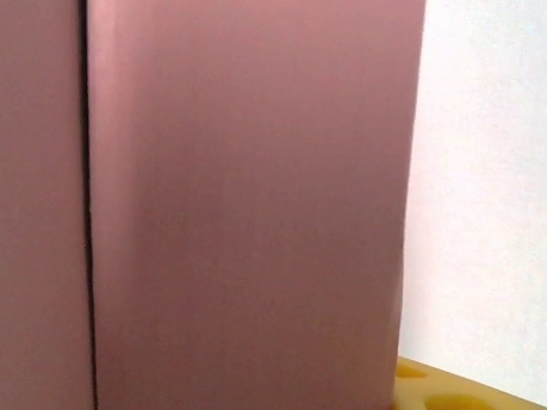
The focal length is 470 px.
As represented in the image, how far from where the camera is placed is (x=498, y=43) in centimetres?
16.6

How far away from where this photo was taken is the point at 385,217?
0.062 metres

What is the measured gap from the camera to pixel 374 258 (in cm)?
6.2

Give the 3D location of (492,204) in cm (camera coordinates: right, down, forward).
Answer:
(7.7, 0.0, 16.9)

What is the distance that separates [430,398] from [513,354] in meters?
0.114

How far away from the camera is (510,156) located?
0.543 ft

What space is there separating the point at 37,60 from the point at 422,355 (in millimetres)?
173

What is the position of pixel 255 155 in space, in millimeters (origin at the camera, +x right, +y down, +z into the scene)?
(-2, -6, 56)

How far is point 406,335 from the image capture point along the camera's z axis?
185 millimetres

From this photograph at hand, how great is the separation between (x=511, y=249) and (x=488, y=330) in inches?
1.19

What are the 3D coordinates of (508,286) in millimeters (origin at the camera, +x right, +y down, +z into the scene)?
(82, 28, 167)

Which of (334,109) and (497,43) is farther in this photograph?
(497,43)

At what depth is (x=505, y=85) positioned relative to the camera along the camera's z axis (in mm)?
166

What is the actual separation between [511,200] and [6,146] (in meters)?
0.161

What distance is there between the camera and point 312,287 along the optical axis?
0.198 feet

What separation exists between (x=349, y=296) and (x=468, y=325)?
131 millimetres

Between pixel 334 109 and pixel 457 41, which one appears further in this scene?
pixel 457 41

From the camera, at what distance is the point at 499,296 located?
168mm

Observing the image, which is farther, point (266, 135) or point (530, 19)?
point (530, 19)

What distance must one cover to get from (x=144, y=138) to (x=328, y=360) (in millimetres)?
37

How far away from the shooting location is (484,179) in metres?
0.170
